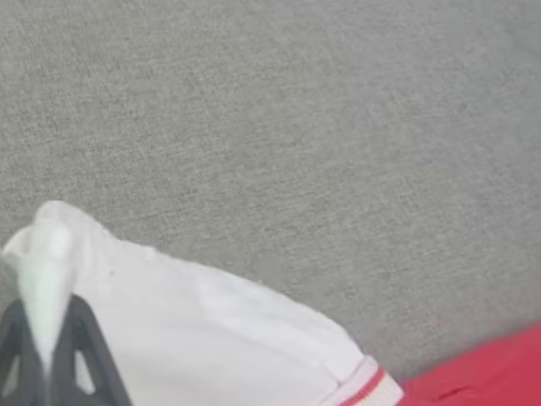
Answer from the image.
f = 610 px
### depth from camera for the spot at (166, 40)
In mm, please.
271 mm

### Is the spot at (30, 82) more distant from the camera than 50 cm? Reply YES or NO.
NO

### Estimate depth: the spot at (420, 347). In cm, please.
25.0 cm

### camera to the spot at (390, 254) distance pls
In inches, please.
10.4 in

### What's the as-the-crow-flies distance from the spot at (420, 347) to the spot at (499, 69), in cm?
17.3 cm

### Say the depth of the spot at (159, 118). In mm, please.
247 mm

